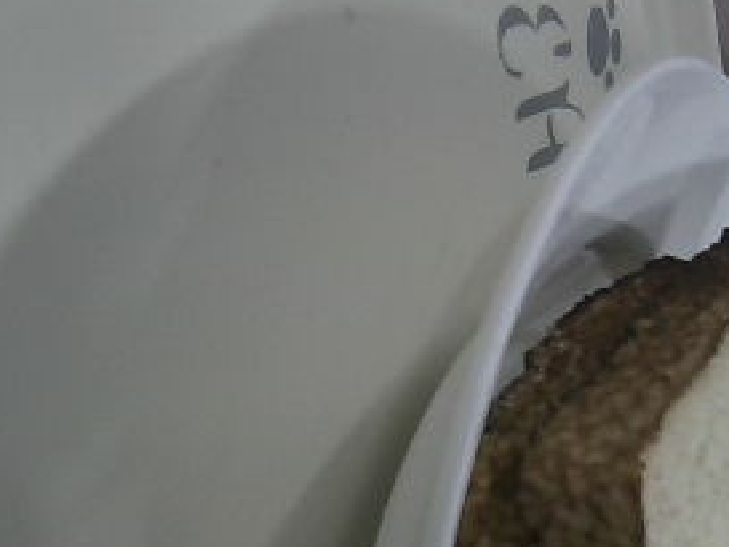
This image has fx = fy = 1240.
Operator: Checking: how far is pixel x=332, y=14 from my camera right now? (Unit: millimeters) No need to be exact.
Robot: 194 millimetres
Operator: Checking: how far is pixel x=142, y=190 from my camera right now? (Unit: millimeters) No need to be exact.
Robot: 161 millimetres
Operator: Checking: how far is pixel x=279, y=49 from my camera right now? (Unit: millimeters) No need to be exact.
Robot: 183 millimetres
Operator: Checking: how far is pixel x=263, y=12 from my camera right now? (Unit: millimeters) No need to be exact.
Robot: 180 millimetres
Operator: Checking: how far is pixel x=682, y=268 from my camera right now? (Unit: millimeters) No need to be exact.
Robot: 218 millimetres
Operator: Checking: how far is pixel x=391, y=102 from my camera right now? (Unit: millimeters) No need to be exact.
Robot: 209 millimetres
